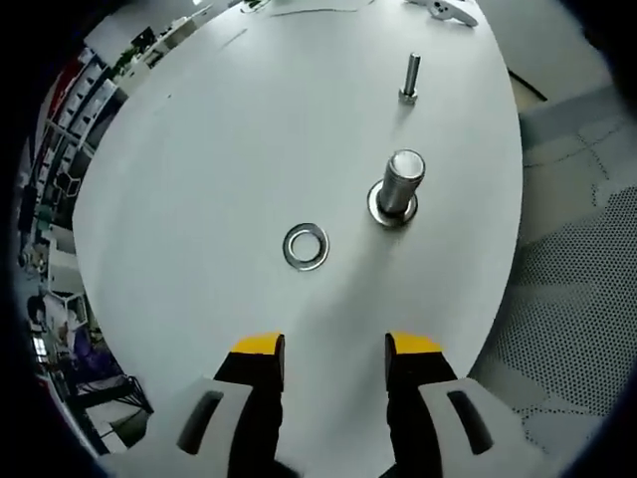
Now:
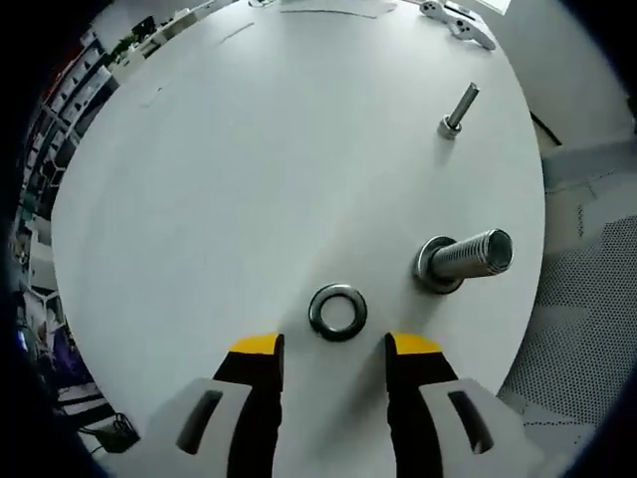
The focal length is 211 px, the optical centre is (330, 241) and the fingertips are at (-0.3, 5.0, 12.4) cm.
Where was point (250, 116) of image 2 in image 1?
[246, 111]
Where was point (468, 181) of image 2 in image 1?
[427, 139]
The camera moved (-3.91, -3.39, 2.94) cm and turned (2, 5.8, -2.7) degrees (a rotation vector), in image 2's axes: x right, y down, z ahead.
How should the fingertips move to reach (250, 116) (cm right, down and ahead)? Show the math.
Same point in image 1: (246, 111)
Lens distortion: too large to triangulate
Estimated depth ≈ 16.4 cm
Right of the camera ≈ -7.7 cm
Down from the camera ≈ -12.0 cm
Offset = (right, down, depth) − fingertips = (-7.7, -12.0, 16.4) − (-0.3, 5.0, 12.4) = (-7.4, -17.0, 4.0) cm
Would the fingertips close on that exact spot? no
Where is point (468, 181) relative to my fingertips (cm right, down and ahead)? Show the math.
Same point in image 1: (427, 139)
Lens distortion: too large to triangulate
Estimated depth ≈ 14.5 cm
Right of the camera ≈ 11.6 cm
Down from the camera ≈ -5.1 cm
Offset = (right, down, depth) − fingertips = (11.6, -5.1, 14.5) − (-0.3, 5.0, 12.4) = (11.9, -10.1, 2.1) cm
Would the fingertips close on that exact spot? no
